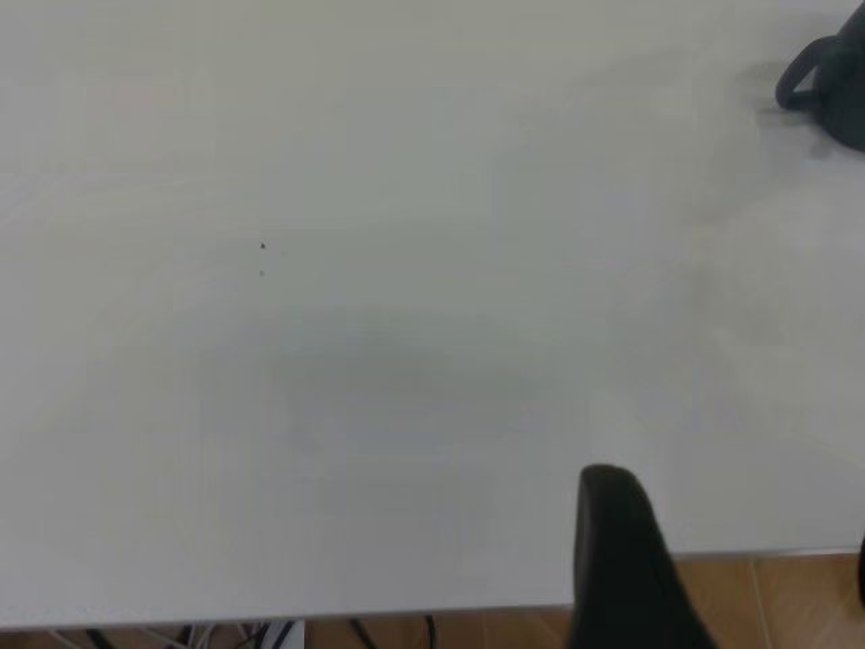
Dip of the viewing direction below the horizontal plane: 63 deg
